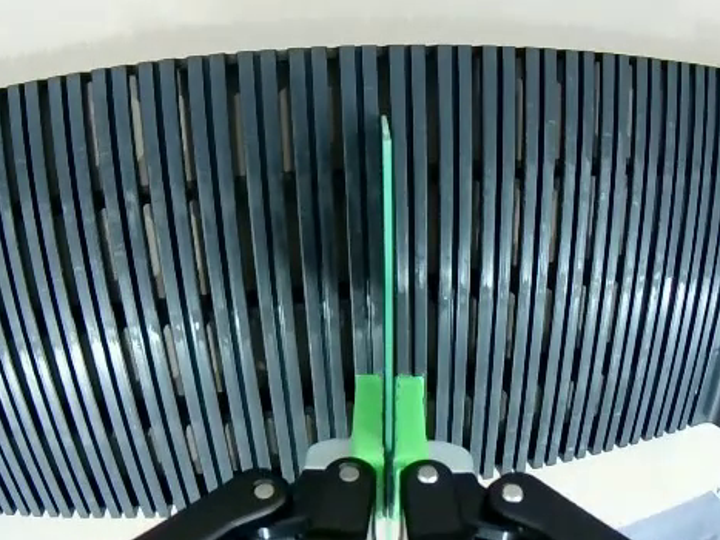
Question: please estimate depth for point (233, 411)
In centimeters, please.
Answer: 19.9 cm

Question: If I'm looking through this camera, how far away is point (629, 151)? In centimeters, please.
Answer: 19.1 cm

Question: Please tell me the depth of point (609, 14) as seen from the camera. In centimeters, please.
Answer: 19.1 cm

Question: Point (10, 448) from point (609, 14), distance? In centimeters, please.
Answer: 30.5 cm

